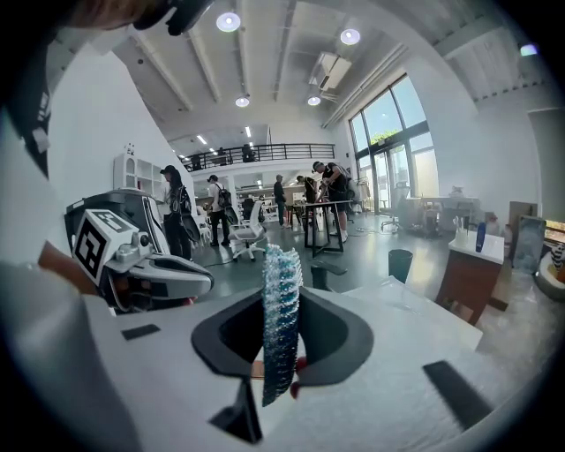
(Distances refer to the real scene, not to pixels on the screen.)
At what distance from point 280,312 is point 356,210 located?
5654 millimetres

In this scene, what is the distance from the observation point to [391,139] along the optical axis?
3.26m

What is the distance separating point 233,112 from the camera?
438.6cm

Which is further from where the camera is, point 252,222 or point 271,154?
point 271,154

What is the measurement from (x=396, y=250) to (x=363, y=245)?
121.0 centimetres

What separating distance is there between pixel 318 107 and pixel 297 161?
3.02 meters

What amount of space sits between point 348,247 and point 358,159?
462.5 cm

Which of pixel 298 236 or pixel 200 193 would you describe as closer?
pixel 298 236

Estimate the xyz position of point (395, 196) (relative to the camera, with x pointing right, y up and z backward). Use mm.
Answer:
(3272, 697, -3191)

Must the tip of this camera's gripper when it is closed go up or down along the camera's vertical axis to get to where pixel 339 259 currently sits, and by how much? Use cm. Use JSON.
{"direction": "down", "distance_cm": 53.0}

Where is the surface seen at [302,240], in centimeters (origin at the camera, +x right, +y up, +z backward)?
(39.8, -46.7, -296.9)

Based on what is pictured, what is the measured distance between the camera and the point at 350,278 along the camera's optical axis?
1.35 m

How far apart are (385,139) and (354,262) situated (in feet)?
15.01

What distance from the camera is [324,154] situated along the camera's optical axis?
6.10 metres

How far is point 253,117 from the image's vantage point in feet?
15.46

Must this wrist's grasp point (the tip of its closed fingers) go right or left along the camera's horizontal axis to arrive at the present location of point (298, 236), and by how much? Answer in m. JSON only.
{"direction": "right", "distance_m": 0.359}

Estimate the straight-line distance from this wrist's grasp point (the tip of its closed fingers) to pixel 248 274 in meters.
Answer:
1.81

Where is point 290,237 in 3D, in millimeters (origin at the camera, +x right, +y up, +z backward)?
(146, -434, -3187)

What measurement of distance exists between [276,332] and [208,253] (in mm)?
2967

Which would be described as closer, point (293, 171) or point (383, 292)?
point (383, 292)

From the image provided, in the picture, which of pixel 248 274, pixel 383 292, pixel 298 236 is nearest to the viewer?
pixel 383 292

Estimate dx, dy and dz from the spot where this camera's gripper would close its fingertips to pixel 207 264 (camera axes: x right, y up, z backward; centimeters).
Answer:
(-134.2, -71.6, -192.8)

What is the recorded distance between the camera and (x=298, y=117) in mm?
5221

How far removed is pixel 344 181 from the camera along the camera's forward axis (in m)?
2.45

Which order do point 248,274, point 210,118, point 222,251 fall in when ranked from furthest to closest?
point 210,118, point 222,251, point 248,274

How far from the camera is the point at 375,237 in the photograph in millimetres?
2526

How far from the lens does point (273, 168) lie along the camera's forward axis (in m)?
5.74
